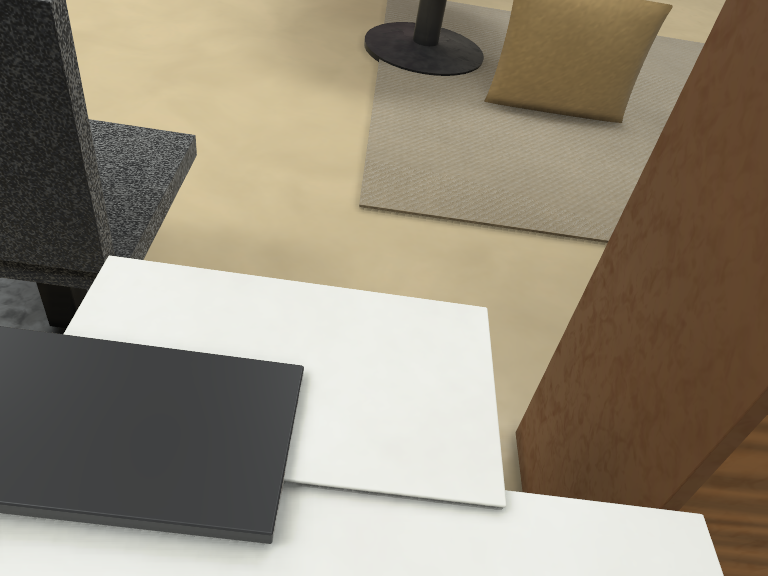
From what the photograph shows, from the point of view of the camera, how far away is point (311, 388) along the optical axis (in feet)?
1.875

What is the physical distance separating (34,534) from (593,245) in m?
1.860

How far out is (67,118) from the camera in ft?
2.708

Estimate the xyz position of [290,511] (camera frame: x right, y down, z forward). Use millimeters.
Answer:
(-72, 173, 493)

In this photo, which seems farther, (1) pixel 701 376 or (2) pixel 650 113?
(2) pixel 650 113

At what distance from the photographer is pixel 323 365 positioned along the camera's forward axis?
1.945ft

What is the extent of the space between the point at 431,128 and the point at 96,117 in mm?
1187

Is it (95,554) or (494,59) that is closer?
(95,554)

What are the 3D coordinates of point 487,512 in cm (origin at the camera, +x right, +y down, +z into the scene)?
(8.4, 18.1, 51.6)

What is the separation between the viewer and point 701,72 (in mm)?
849

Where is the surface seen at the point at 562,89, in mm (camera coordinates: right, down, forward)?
(711, -790, 2543)

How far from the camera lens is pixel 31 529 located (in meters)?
0.456

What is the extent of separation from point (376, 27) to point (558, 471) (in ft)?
8.130

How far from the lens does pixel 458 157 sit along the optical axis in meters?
2.294

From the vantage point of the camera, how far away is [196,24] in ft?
9.331

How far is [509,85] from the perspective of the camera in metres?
2.560

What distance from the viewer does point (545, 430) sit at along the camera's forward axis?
4.144 ft

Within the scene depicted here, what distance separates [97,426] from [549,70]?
2370 millimetres

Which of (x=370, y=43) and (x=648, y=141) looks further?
(x=370, y=43)

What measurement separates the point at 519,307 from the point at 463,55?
63.40 inches

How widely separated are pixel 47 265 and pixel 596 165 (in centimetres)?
196.5

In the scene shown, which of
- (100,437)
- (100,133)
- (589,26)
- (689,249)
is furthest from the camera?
(589,26)

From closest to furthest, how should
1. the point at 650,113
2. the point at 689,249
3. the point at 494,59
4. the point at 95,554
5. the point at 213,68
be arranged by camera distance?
the point at 95,554, the point at 689,249, the point at 213,68, the point at 650,113, the point at 494,59
